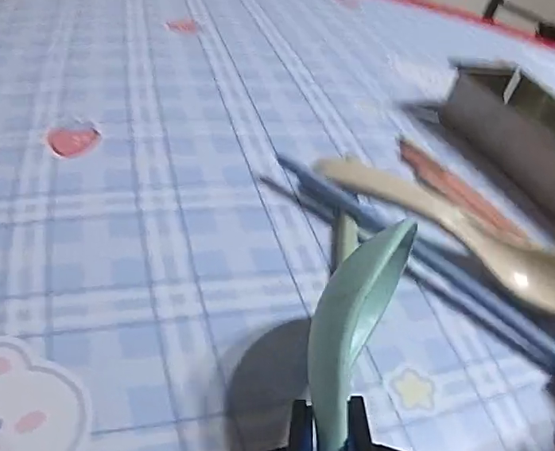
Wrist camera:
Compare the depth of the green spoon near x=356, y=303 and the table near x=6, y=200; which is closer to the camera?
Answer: The green spoon.
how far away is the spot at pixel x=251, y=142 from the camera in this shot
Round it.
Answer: Approximately 23 cm.
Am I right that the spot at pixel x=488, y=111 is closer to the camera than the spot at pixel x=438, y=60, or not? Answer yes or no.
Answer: Yes.
